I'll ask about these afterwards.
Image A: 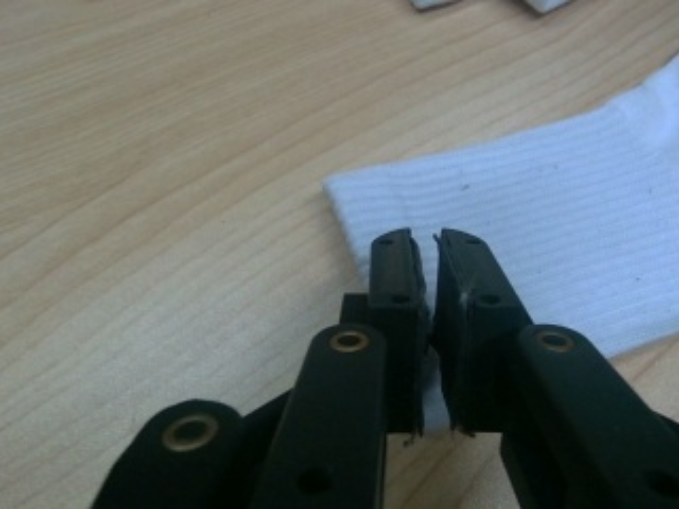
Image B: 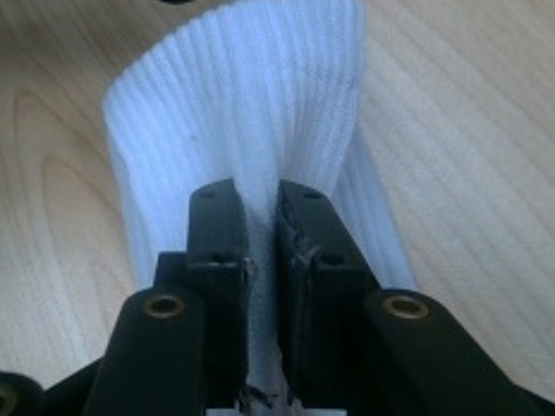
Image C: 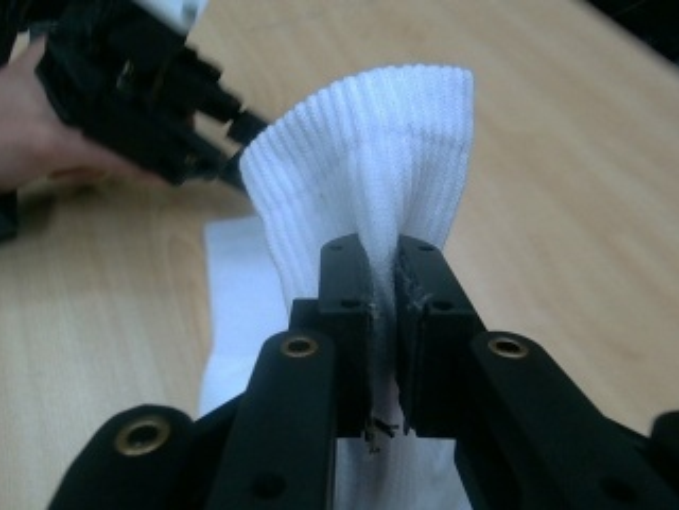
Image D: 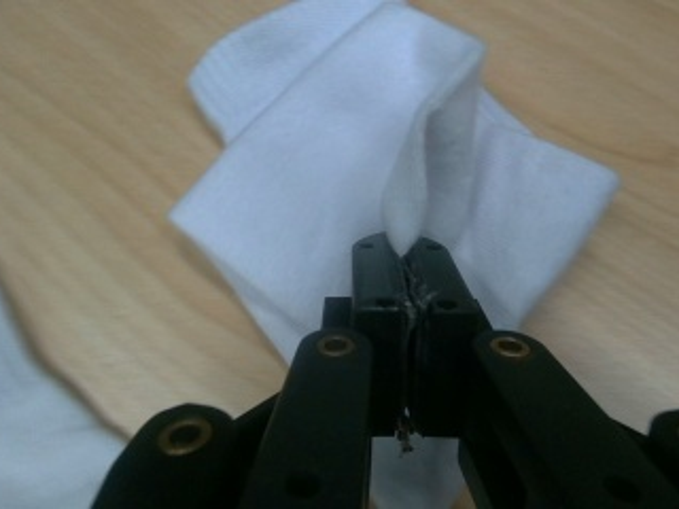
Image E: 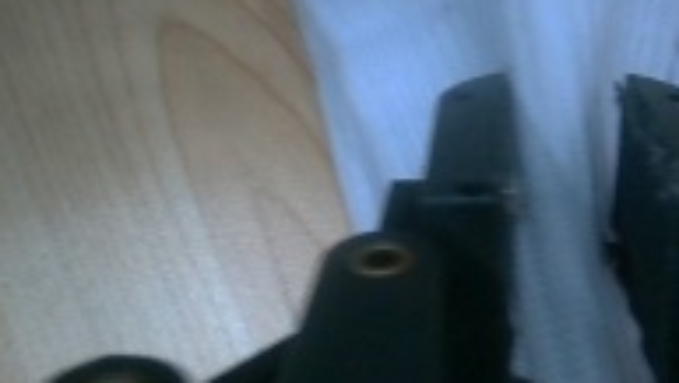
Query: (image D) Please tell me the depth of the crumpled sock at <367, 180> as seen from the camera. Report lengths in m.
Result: 0.116
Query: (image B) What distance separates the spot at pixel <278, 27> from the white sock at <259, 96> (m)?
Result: 0.017
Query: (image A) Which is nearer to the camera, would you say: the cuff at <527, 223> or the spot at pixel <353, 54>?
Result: cuff at <527, 223>
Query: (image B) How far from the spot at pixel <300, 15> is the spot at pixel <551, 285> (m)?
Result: 0.092
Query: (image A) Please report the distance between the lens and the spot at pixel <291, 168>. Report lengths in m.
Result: 0.144
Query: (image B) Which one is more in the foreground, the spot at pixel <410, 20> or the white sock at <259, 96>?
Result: white sock at <259, 96>
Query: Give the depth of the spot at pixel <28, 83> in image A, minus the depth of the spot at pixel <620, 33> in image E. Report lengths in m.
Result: 0.073
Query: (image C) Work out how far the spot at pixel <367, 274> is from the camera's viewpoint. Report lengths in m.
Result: 0.092
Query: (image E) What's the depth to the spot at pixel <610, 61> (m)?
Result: 0.097
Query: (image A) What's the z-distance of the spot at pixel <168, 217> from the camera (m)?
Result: 0.140
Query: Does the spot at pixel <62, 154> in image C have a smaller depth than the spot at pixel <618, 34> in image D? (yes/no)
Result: no
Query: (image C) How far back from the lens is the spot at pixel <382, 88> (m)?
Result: 0.107
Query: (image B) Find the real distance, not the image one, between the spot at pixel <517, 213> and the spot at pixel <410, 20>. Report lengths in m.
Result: 0.067
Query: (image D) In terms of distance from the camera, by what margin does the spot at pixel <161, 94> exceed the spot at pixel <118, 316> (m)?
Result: 0.023
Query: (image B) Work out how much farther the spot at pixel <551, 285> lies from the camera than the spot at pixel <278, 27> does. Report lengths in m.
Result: 0.033
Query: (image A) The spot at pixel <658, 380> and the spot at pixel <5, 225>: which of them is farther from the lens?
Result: spot at pixel <5, 225>
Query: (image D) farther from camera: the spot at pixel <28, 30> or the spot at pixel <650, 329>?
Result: spot at pixel <28, 30>
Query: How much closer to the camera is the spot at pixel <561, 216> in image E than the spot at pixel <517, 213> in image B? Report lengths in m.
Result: 0.059
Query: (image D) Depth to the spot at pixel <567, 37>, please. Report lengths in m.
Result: 0.142
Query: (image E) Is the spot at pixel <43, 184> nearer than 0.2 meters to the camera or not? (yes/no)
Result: yes
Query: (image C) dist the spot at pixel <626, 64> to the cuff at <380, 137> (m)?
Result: 0.449
